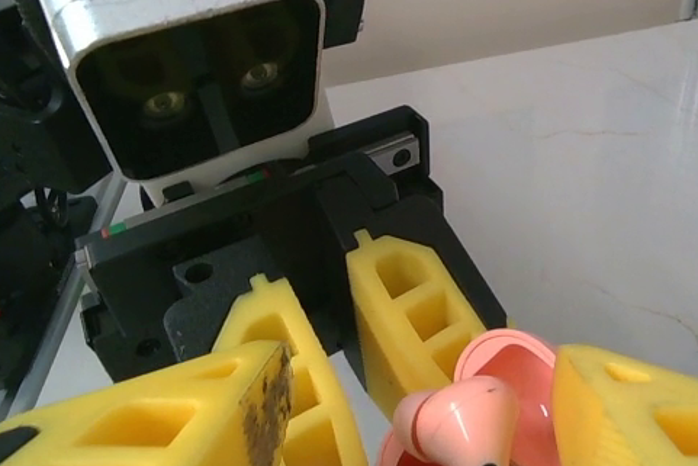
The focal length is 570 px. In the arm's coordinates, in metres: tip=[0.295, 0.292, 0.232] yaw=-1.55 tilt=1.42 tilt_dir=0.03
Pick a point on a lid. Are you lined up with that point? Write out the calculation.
Lid: pixel (511, 369)
Where the gripper would land if it went straight down: (424, 389)
Gap right in the picture ≈ 0.015 m
Gap up in the picture ≈ 0.003 m
Picture right, in the arm's axes = (cos(yaw), sin(yaw)) = (cos(-1.55), sin(-1.55)) = (0.021, -1.000)
Picture up, in the arm's axes = (-sin(yaw), cos(yaw)) = (1.000, 0.021)
Move = gap right × picture right + gap up × picture up = 0.015 × (0.021, -1.000) + 0.003 × (1.000, 0.021) = (0.003, -0.015) m
New position = tip + move = (0.295, 0.292) + (0.003, -0.015) = (0.298, 0.277) m
Distance to move = √(0.003² + (-0.015)²) = 0.015 m
Lined up (within 0.02 m)? 0.015 < 0.02, so yes
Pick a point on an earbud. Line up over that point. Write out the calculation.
Earbud: pixel (463, 431)
Where the gripper would land if it went straight down: (424, 389)
Gap right in the picture ≈ 0.006 m
Gap up in the picture ≈ -0.008 m
Picture right, in the arm's axes = (cos(yaw), sin(yaw)) = (cos(-1.55), sin(-1.55)) = (0.021, -1.000)
Picture up, in the arm's axes = (-sin(yaw), cos(yaw)) = (1.000, 0.021)
Move = gap right × picture right + gap up × picture up = 0.006 × (0.021, -1.000) + (-0.008) × (1.000, 0.021) = (-0.008, -0.006) m
New position = tip + move = (0.295, 0.292) + (-0.008, -0.006) = (0.287, 0.286) m
Distance to move = √((-0.008)² + (-0.006)²) = 0.010 m
Lined up before the move (within 0.02 m)? 0.010 < 0.02, so yes
